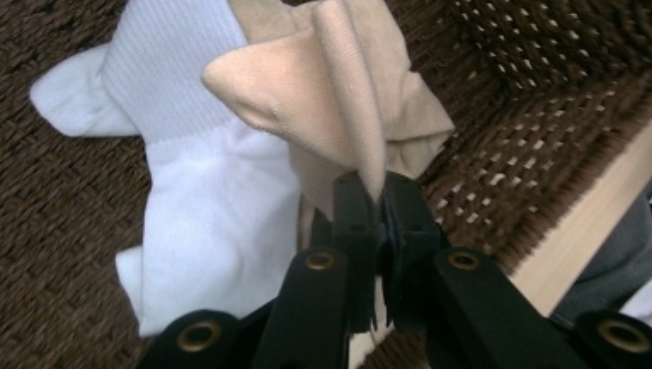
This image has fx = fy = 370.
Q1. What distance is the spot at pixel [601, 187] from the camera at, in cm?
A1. 30.8 centimeters.

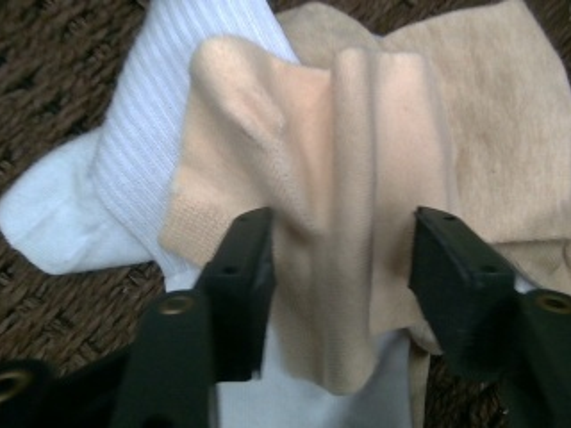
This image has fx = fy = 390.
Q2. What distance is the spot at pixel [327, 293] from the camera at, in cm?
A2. 9.8 centimeters.

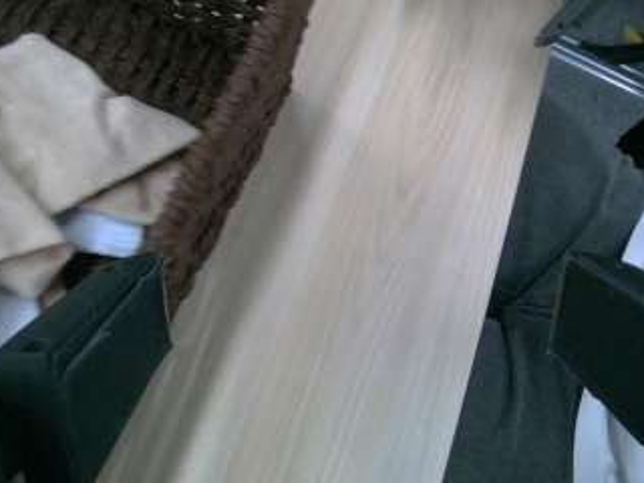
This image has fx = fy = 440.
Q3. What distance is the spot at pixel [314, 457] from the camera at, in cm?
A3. 21.7 centimeters.

